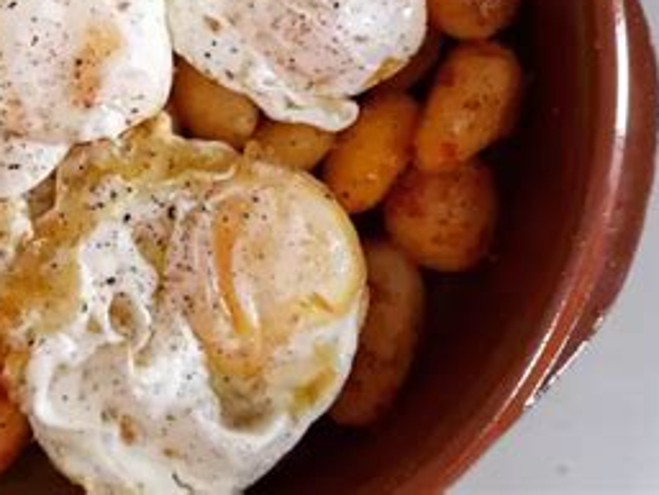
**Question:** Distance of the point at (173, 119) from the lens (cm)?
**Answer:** 65.9 cm.

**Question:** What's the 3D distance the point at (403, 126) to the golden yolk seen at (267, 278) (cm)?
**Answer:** 4.8 cm.

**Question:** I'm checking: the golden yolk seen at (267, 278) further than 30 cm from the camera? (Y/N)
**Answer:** Y.

